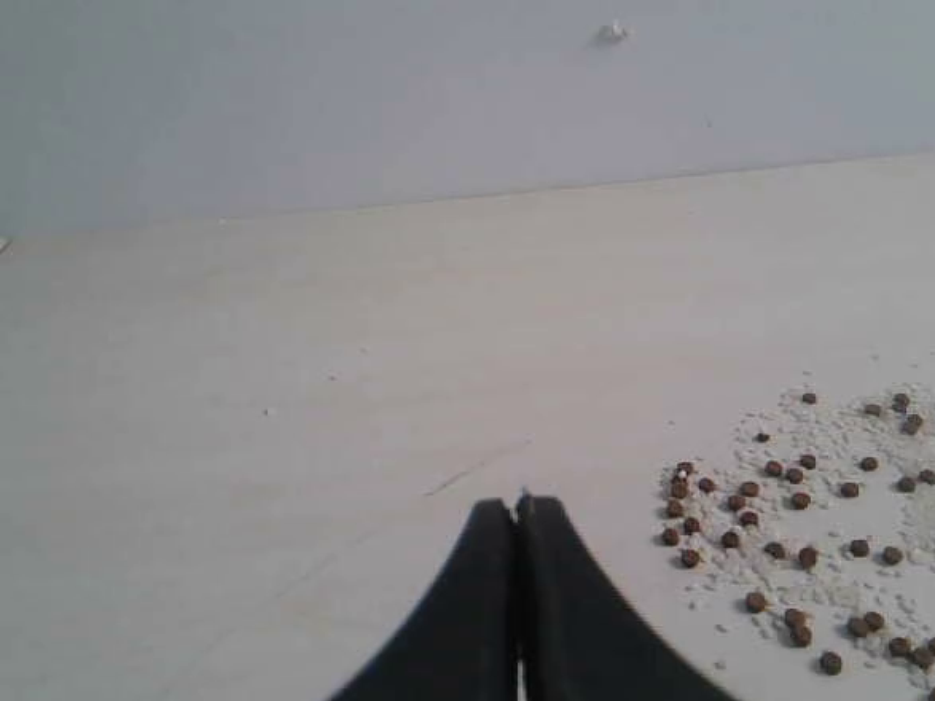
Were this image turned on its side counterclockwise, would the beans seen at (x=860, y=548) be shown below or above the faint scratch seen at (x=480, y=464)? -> above
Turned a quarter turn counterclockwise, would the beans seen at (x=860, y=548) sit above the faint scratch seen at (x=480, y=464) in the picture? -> yes
